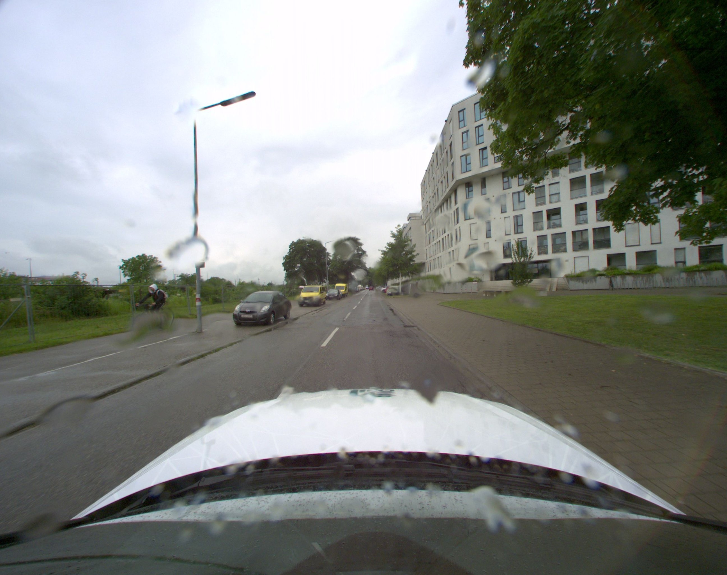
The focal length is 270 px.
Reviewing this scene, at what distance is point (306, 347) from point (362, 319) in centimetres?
565

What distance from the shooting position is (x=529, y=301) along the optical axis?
15542 mm

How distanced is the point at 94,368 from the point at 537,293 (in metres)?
25.2

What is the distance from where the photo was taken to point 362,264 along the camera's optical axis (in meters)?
63.5

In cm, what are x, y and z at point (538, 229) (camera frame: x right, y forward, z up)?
(2032, 3260, 662)

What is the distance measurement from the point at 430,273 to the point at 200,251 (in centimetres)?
5366

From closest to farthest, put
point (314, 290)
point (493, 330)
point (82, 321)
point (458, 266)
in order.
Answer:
point (493, 330), point (82, 321), point (314, 290), point (458, 266)

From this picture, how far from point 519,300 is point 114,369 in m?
18.1

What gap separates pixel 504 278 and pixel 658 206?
34.3 metres

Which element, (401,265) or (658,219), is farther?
(401,265)

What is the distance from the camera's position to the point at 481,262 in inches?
1458

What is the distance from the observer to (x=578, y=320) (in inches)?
334

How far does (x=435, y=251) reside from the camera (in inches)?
2183

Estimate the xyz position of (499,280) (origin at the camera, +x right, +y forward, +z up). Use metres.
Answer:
(16.45, 34.28, 0.62)

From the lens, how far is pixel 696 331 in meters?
6.00

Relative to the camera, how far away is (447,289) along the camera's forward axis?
37.0m

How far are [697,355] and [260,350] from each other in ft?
27.4

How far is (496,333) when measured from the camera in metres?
7.42

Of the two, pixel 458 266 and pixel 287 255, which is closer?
pixel 458 266

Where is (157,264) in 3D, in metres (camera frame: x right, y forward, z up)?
(-59.94, 77.26, 6.00)

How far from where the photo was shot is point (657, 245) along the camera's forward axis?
26108mm

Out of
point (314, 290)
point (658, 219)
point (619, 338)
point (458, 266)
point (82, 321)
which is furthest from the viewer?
point (458, 266)

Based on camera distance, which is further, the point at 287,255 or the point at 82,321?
the point at 287,255
